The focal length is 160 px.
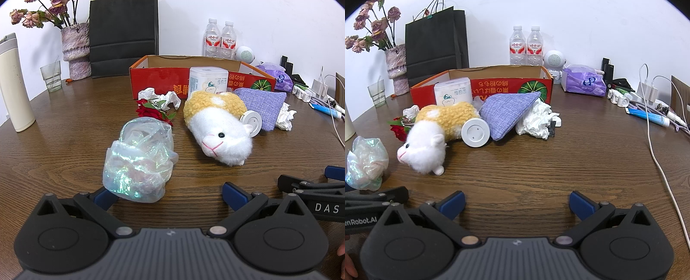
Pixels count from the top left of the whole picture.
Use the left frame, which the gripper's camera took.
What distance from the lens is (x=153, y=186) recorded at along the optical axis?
115 millimetres

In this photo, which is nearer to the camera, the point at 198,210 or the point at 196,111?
the point at 198,210

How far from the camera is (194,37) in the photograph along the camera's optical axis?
0.543 meters

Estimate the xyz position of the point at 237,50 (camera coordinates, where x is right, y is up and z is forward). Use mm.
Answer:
(260, 372, 524)

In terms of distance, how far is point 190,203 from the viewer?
0.145m

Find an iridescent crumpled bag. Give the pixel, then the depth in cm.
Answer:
[140,159], 11.4 cm

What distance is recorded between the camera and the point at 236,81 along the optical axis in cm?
30.3

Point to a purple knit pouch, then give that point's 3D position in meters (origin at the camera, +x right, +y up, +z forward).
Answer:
[263, 105], at (0.151, 0.064, 0.231)

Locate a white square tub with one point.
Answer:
[208,81]

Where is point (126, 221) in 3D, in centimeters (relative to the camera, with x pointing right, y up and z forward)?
(-4.1, -6.9, 12.8)

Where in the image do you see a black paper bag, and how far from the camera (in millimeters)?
(122, 36), 449 millimeters

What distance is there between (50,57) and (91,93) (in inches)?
20.81

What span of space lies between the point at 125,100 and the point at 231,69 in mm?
377

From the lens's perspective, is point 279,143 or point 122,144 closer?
point 122,144

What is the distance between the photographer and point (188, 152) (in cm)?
20.4

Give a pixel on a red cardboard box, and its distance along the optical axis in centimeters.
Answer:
[160, 82], 30.8 centimeters

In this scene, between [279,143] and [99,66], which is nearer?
[279,143]

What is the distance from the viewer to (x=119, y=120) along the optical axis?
26.7 centimetres

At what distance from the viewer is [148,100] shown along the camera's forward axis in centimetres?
25.5

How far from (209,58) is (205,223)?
500 millimetres

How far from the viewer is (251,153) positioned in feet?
0.661

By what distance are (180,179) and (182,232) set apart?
0.110 metres

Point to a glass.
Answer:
(50, 76)
